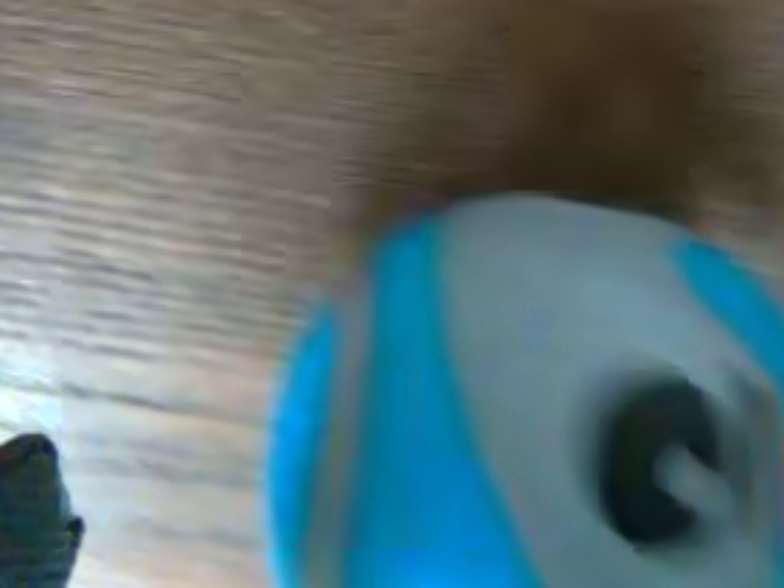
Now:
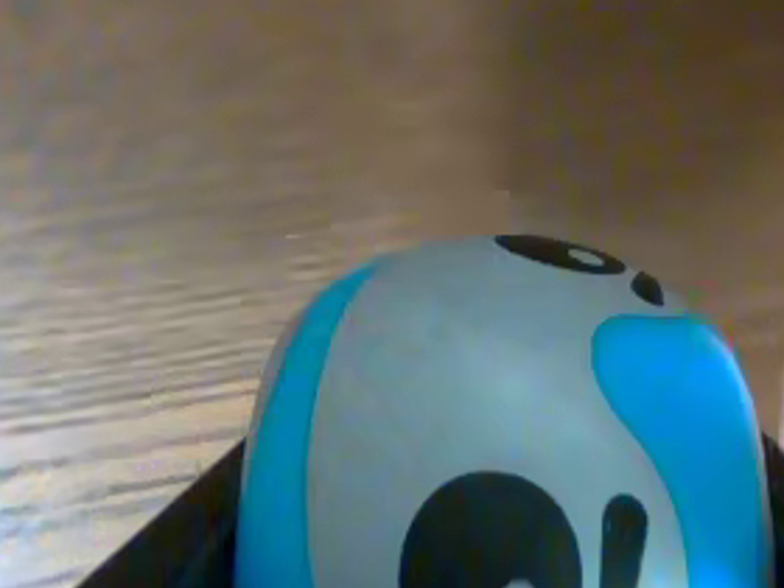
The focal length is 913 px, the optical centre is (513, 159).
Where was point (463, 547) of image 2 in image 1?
moved
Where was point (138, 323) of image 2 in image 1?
hidden
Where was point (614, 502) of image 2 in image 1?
moved
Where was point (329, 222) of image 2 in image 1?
[755, 255]
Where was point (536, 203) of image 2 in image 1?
out of view
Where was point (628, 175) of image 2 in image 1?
out of view
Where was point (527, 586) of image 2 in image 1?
moved
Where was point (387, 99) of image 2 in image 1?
out of view
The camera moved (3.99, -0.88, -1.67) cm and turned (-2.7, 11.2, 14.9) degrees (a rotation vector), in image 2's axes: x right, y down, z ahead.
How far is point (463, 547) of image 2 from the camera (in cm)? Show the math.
In image 1: it moved, so can't triangulate
Estimated depth ≈ 6.9 cm
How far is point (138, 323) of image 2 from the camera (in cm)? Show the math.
In image 1: hidden, so can't triangulate
Estimated depth ≈ 14.5 cm
